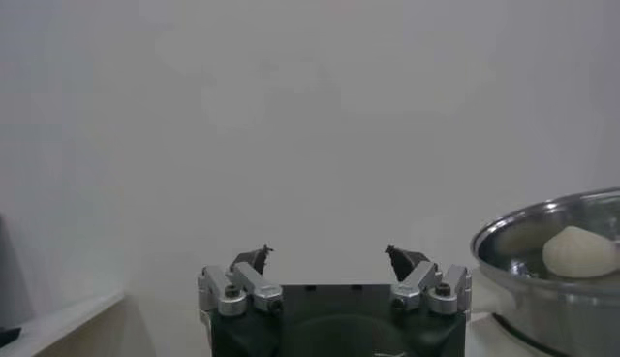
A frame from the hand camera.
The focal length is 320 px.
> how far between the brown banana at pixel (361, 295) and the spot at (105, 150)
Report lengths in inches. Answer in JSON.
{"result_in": null}
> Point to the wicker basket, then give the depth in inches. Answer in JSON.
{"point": null, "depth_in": null}
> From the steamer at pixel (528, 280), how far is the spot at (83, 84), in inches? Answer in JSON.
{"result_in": 31.9}
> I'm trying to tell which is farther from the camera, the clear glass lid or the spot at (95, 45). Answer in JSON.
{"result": null}
